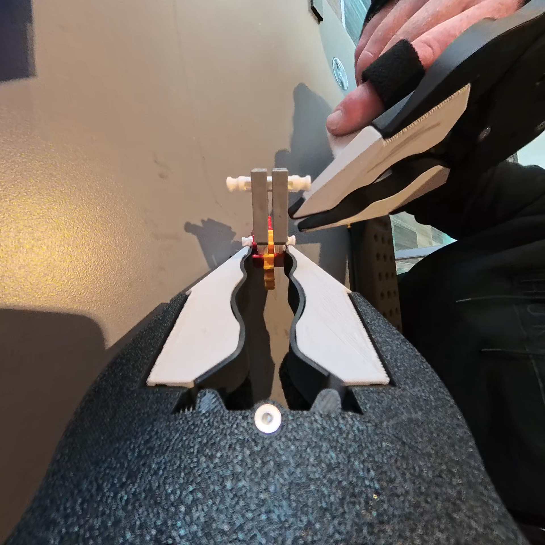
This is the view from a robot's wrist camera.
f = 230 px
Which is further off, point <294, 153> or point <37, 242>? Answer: Point <294, 153>
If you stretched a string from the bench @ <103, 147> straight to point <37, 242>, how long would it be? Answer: 4.9 centimeters
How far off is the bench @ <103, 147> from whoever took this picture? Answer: 10.2 centimeters
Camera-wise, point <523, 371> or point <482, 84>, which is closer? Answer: Point <482, 84>
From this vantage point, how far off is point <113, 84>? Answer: 10.7 centimeters
